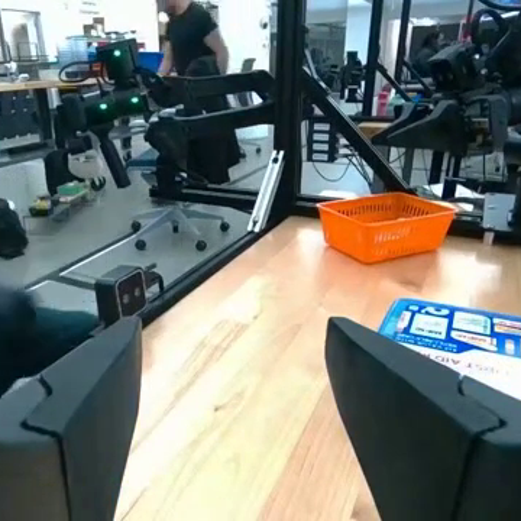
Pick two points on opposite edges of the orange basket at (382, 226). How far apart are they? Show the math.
Physical size ≈ 16.4 cm
Edges: (324, 236), (453, 216)
Size in the image = √((453 - 324)² + (236 - 216)²) = 131 px
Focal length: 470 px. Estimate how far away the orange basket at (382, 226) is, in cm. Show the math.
Distance from the camera = focal length × physical size / size in the image = 470 × 16.4 / 131 = 58.8 cm
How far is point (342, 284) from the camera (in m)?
0.55
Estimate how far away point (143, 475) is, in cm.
31.4
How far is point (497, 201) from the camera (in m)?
0.74
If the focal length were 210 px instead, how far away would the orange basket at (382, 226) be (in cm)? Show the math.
Distance from the camera = focal length × physical size / size in the image = 210 × 16.4 / 131 = 26.3 cm
